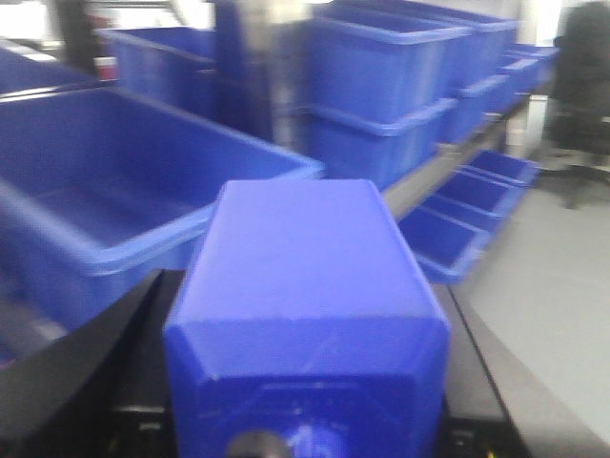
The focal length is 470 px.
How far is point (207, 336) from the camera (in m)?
0.071
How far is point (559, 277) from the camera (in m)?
1.968
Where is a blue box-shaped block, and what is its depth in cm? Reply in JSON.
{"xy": [308, 333], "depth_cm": 7.3}
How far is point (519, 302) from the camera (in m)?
1.820
